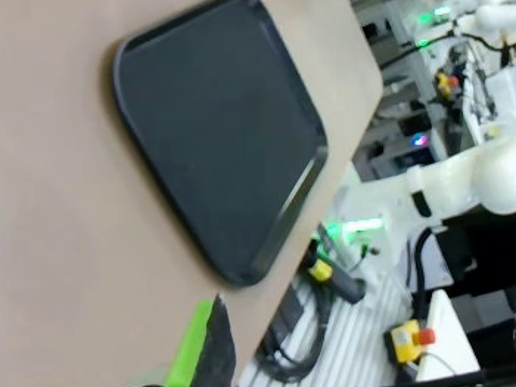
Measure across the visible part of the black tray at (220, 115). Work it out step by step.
True size ~ 26.3 cm
Edge pixels: (172, 20), (282, 242)
Apparent size = sqrt((282 - 172)**2 + (242 - 20)**2) = 248 px
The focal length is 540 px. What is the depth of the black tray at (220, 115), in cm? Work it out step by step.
Distance from the camera = focal length * true size / apparent size = 540 * 26.3 / 248 = 57.3 cm
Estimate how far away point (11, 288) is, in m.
0.285
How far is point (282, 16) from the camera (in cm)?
78.3
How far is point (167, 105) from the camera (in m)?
0.488
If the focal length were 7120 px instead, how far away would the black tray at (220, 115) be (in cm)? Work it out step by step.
Distance from the camera = focal length * true size / apparent size = 7120 * 26.3 / 248 = 755.1 cm
